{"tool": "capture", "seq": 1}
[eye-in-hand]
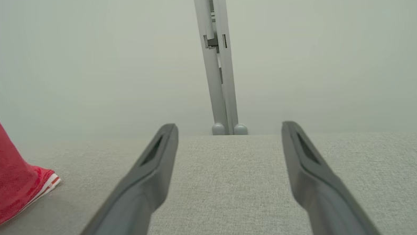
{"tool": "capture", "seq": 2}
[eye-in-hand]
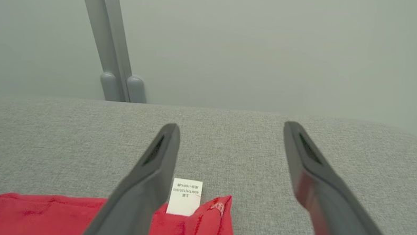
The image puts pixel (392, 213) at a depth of 24 cm.
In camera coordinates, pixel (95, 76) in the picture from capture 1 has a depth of 84 cm.
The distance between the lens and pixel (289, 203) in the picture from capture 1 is 29 cm.
